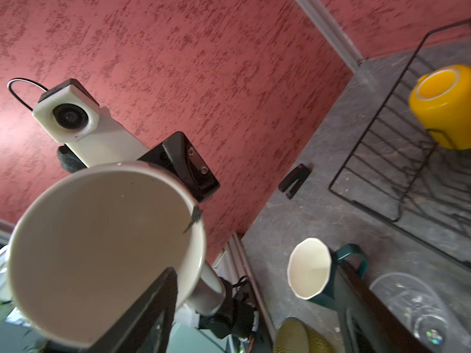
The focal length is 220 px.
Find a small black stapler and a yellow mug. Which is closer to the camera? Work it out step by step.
Small black stapler: pixel (295, 180), depth ≈ 63.3 cm
Yellow mug: pixel (456, 107), depth ≈ 28.8 cm
Comparison: 28.8 < 63.3
Closer: yellow mug
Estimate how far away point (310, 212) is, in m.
0.553
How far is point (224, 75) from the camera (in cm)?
67.0
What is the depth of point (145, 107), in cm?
62.5
